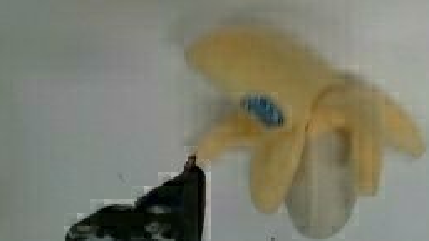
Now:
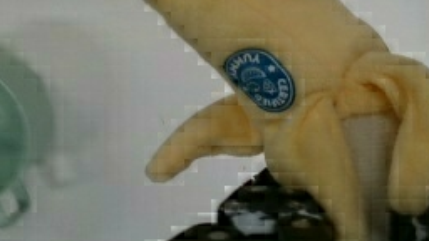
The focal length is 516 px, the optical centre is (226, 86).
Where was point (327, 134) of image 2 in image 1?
moved
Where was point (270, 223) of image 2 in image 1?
on the gripper
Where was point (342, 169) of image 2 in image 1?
moved
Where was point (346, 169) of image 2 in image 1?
moved
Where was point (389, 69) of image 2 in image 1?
moved
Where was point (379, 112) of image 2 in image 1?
moved
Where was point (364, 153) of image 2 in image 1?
moved
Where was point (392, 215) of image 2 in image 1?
on the gripper
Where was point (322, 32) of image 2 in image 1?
moved
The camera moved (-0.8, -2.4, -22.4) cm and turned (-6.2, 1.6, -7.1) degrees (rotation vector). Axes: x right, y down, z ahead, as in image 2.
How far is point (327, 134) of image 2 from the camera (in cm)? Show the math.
In image 1: it moved, so can't triangulate
Depth by eye ≈ 14.4 cm
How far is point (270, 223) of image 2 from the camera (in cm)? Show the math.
In image 1: it moves with the camera, so can't triangulate
Depth by eye ≈ 11.4 cm
